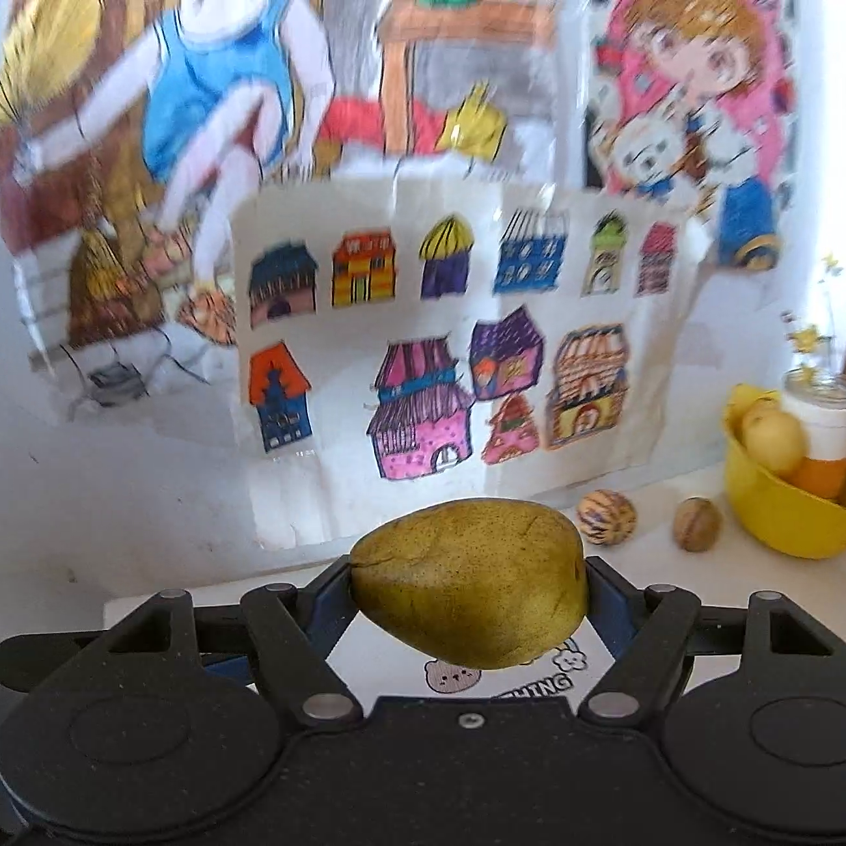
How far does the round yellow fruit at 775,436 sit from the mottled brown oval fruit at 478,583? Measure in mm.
338 mm.
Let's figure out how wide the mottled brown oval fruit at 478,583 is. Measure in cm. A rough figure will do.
6 cm.
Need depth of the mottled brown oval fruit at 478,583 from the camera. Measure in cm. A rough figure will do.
11 cm.
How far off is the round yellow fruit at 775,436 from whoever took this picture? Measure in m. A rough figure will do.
0.34 m.
